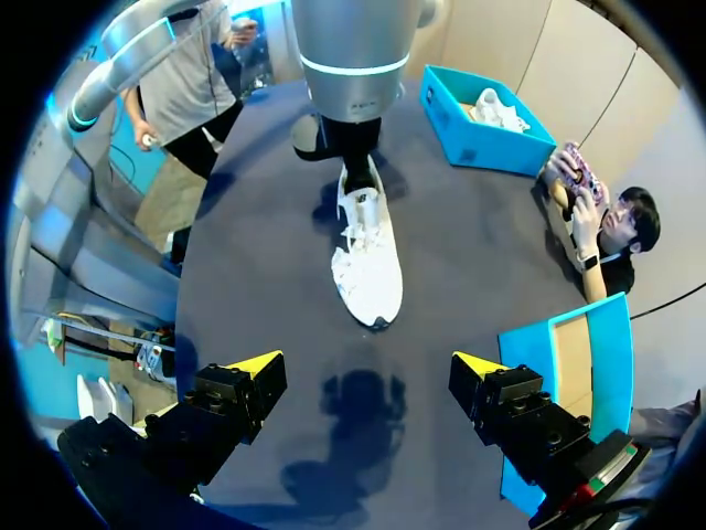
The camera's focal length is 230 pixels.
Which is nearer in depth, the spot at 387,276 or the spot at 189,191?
The spot at 387,276
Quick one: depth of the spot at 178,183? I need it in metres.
About 1.491 meters
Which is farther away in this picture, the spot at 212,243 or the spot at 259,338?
The spot at 212,243
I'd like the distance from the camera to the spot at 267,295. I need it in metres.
About 0.390 meters
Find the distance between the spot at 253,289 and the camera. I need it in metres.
About 0.392 meters
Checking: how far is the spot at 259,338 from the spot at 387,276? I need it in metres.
About 0.245 meters
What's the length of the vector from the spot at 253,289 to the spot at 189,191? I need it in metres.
About 1.821 meters
